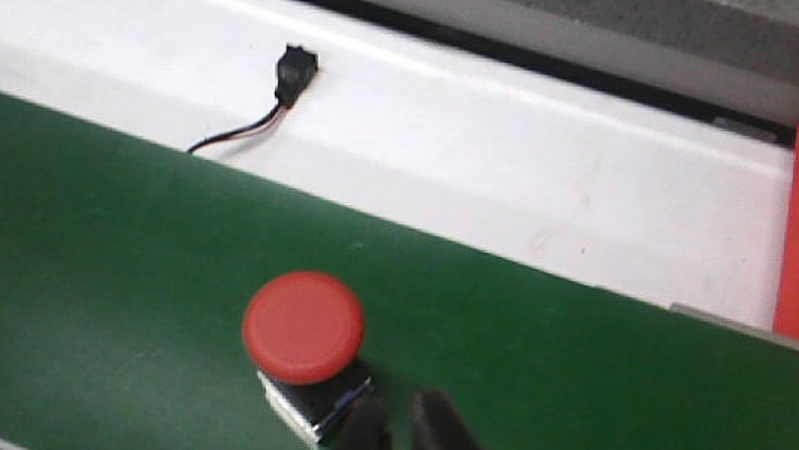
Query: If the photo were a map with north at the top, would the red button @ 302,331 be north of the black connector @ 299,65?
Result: no
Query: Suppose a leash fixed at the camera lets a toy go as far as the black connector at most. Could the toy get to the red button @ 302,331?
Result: yes
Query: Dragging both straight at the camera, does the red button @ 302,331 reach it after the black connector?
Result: no
